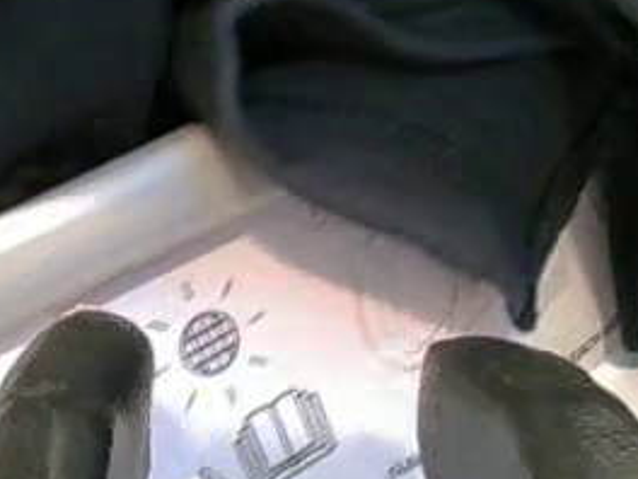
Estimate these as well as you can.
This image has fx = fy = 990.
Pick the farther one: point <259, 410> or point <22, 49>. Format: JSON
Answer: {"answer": "point <259, 410>"}
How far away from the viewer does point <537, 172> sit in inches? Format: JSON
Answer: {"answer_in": 7.1}
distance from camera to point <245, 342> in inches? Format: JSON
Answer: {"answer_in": 7.3}
